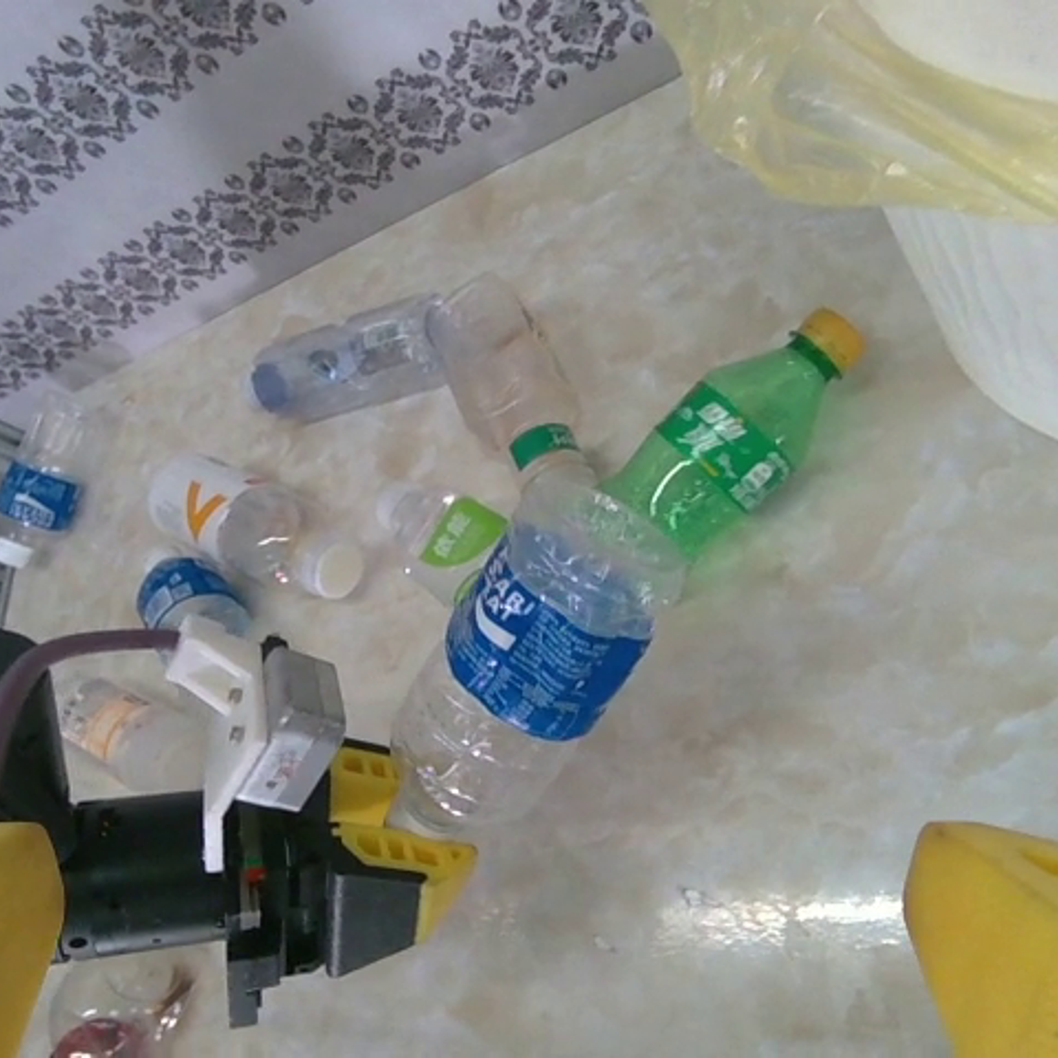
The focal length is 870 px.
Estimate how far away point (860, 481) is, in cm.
40.6
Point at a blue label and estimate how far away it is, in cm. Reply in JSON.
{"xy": [545, 673], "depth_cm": 28.7}
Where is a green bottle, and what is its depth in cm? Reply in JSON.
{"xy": [735, 439], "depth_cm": 38.6}
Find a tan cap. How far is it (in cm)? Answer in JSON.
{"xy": [823, 329], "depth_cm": 39.2}
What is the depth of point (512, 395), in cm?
48.1
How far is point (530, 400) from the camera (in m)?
0.478
